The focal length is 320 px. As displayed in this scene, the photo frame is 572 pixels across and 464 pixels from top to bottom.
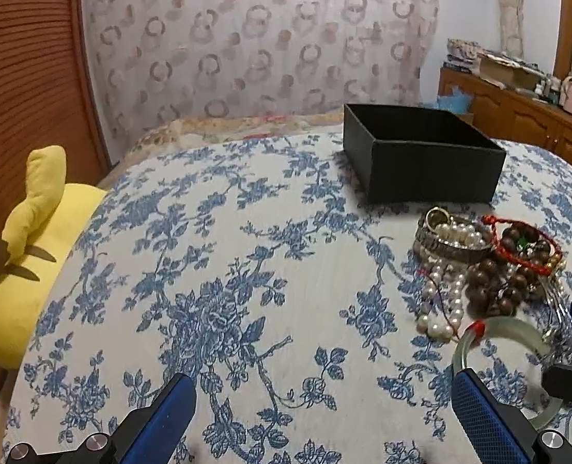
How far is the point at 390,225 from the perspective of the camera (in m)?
0.237

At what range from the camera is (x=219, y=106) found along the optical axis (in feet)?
6.622

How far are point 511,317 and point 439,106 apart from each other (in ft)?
6.402

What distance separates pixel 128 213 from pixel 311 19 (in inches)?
79.58

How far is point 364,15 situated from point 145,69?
1.446m

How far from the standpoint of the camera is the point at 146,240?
24.9 cm

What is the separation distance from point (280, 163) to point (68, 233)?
1.350 ft

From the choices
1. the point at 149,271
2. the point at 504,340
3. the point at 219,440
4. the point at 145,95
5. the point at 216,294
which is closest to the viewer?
the point at 219,440

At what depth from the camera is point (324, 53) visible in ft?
6.174

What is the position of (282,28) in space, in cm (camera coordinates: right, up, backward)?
(-6.3, 133.6, -176.2)

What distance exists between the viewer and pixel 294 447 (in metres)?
0.114

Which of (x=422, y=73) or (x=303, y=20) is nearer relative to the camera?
(x=303, y=20)

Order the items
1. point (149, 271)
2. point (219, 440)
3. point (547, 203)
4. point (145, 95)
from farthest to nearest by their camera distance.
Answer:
point (145, 95) → point (547, 203) → point (149, 271) → point (219, 440)

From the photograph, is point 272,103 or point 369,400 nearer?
point 369,400

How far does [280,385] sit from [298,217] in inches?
5.60

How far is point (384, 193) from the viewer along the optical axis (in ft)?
0.840

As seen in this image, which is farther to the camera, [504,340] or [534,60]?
[534,60]

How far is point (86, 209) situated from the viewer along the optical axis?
1.699 ft

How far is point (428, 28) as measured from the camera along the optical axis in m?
1.753

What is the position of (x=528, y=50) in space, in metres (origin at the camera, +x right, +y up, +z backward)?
(1.546, 1.346, -1.427)

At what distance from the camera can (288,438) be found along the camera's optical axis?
0.118 meters

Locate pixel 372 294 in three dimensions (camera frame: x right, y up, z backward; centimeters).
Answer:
(5.1, -3.7, -18.2)

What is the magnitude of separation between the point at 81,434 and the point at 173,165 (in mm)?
311
